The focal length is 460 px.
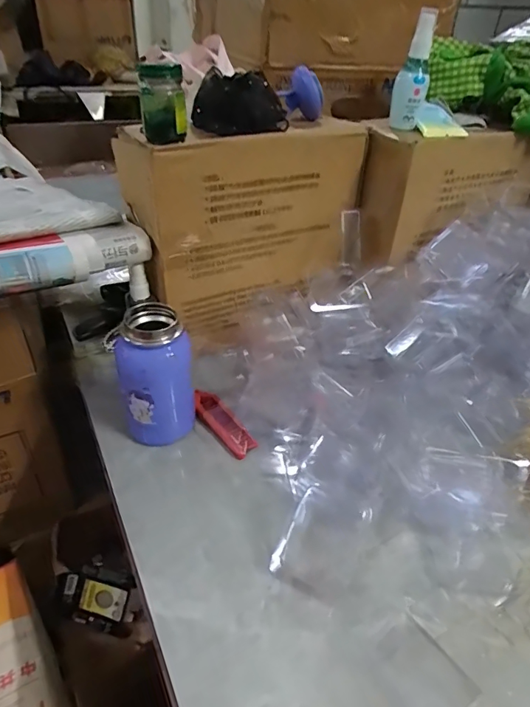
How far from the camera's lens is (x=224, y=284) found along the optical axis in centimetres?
58.6

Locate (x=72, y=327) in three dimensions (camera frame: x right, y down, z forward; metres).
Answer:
(-0.290, -0.040, 0.691)

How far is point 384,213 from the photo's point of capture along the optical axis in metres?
0.603

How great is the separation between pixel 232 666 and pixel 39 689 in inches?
14.33

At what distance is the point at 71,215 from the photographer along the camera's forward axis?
0.504 metres

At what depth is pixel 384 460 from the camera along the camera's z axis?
471 mm

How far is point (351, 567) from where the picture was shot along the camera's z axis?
398 mm

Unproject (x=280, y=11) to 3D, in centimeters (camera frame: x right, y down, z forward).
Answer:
(2.3, -50.1, 67.1)

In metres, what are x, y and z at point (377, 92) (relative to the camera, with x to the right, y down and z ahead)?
(0.184, -0.426, 0.749)

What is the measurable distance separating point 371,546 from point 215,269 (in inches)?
13.95

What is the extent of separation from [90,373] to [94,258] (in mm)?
178

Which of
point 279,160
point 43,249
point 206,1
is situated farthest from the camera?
point 206,1

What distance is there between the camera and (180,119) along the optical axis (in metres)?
0.453

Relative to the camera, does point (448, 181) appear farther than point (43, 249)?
Yes

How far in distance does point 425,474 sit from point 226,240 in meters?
0.345

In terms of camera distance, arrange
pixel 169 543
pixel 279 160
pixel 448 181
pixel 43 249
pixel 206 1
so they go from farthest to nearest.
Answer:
pixel 206 1 > pixel 448 181 > pixel 279 160 > pixel 43 249 > pixel 169 543

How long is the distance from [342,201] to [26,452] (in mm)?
565

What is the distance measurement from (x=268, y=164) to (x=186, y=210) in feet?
0.355

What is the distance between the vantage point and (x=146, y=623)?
25.54 inches

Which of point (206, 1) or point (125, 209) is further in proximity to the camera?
point (206, 1)

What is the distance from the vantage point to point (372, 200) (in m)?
0.611

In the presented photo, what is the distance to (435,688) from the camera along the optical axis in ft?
1.066
